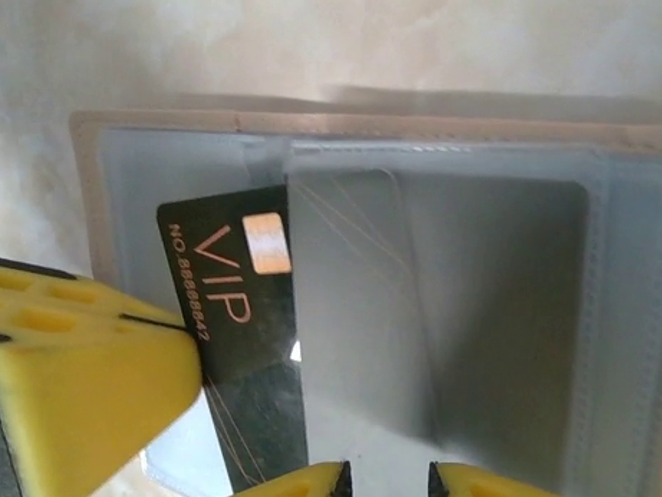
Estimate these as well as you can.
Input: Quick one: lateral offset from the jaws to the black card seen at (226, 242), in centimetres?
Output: Something like 3.1 cm to the left.
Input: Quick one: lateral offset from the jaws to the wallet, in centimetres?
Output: Something like 2.5 cm to the right.
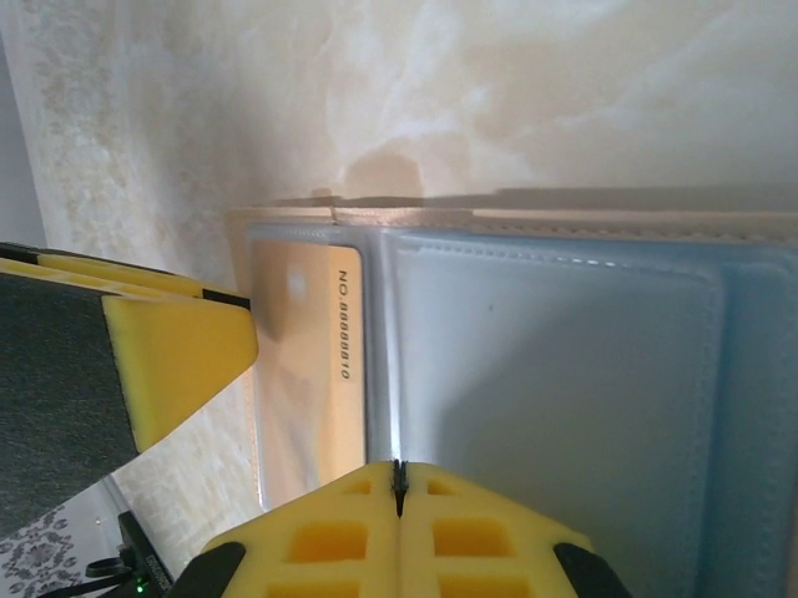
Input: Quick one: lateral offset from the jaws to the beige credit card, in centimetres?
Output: Something like 2.5 cm to the left.
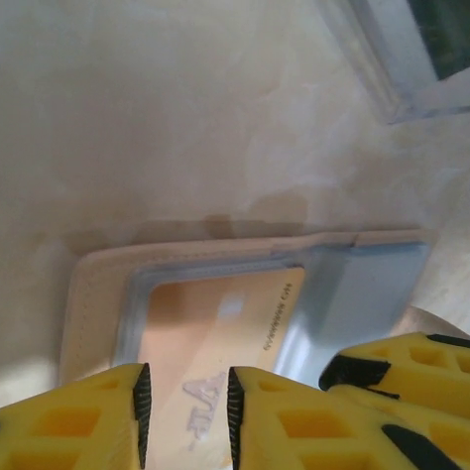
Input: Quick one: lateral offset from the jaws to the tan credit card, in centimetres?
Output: Something like 0.7 cm to the right.
